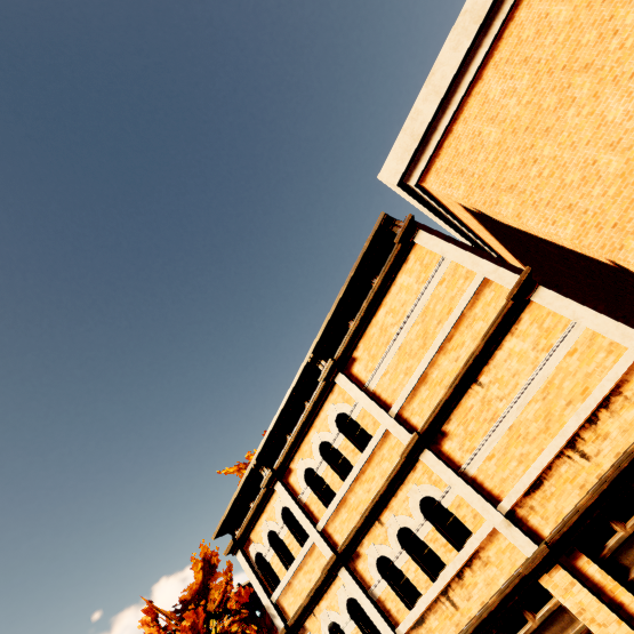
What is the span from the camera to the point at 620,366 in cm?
601

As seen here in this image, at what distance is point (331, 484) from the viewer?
9507 millimetres

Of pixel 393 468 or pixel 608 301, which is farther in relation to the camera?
pixel 608 301

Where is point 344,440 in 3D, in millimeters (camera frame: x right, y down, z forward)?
(727, 3220, 9386)

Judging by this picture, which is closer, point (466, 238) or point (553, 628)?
point (553, 628)

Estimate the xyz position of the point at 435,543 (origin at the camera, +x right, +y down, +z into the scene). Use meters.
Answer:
(2.56, 4.87, 7.68)

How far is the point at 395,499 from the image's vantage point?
27.4ft

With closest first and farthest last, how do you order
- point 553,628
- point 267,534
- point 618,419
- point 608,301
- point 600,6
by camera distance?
1. point 618,419
2. point 553,628
3. point 600,6
4. point 267,534
5. point 608,301

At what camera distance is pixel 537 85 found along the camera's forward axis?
737cm

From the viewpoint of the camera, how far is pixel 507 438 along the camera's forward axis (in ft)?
23.0

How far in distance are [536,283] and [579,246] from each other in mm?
1033

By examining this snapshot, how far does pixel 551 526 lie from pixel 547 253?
611 cm

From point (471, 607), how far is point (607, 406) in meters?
4.78

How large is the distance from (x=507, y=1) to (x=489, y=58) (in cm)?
105

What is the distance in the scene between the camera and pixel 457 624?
7.25m

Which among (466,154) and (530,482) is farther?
(466,154)

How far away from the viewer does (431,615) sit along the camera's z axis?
24.9 feet

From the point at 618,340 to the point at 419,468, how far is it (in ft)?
14.8

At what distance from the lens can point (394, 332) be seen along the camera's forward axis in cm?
877

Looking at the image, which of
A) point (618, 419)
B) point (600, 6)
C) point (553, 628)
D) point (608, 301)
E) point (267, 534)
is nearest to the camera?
point (618, 419)

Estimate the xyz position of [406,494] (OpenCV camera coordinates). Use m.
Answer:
(2.05, 4.05, 8.20)

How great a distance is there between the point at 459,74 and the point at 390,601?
12.0 metres

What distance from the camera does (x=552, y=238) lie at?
7.27 metres
